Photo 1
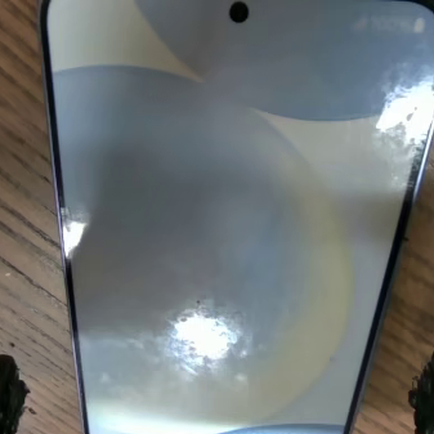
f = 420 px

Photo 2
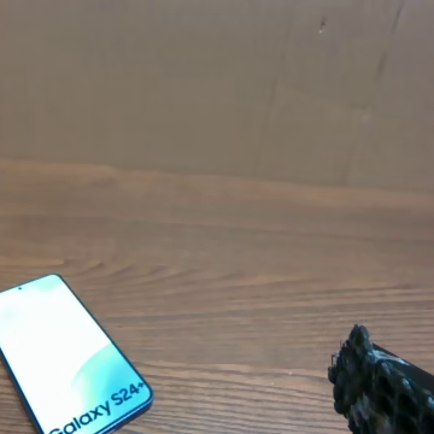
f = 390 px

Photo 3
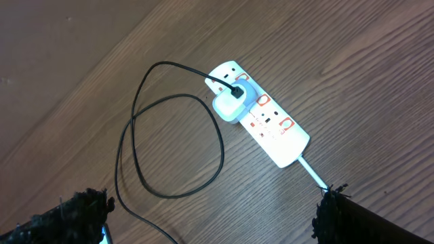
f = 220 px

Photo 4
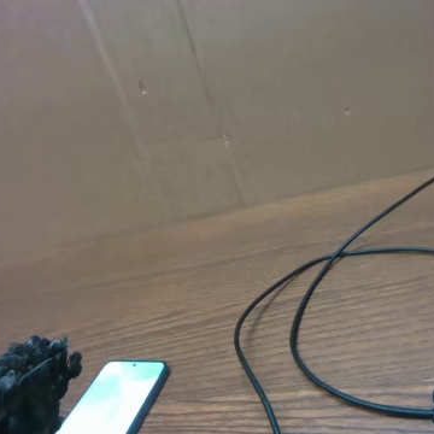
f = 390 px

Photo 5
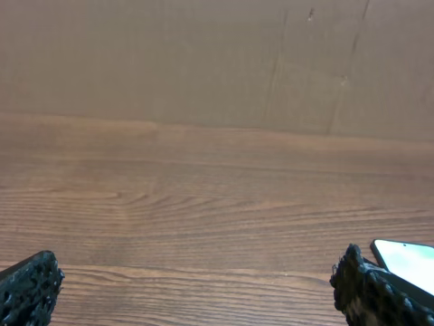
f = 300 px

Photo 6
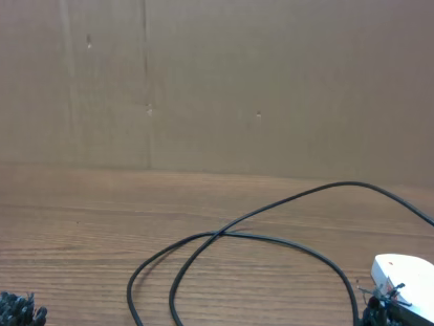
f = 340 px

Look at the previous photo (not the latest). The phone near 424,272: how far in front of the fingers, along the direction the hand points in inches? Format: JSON {"estimate_in": 6.2}
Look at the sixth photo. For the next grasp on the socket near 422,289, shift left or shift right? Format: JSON {"estimate": "right"}
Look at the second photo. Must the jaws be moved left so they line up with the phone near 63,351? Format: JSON {"estimate": true}
